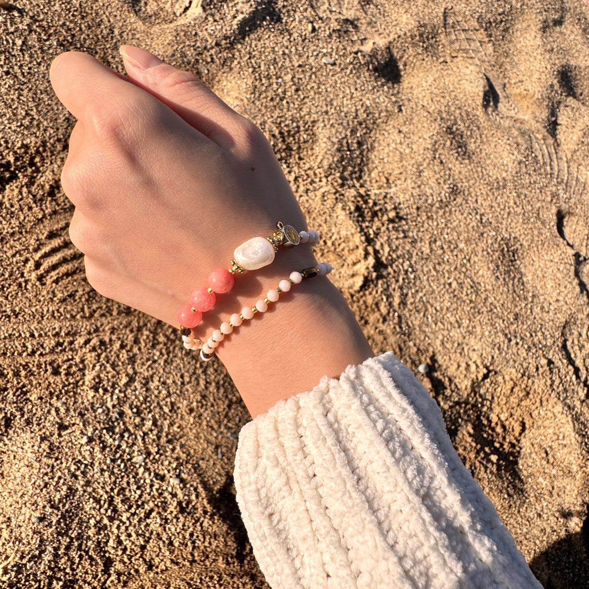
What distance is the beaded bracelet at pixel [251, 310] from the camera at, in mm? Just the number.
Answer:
299
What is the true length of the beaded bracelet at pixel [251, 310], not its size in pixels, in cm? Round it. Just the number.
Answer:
6
